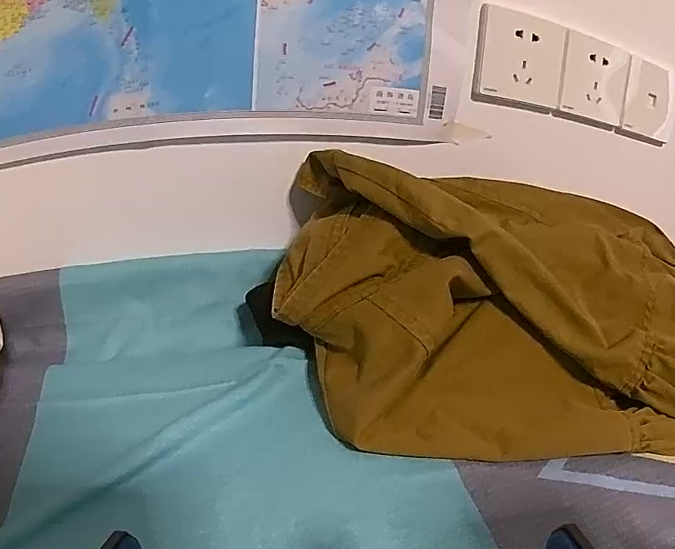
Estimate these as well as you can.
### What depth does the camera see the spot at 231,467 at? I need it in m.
Roughly 0.252 m.

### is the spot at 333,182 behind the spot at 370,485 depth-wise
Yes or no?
Yes.

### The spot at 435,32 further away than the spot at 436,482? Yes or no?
Yes.

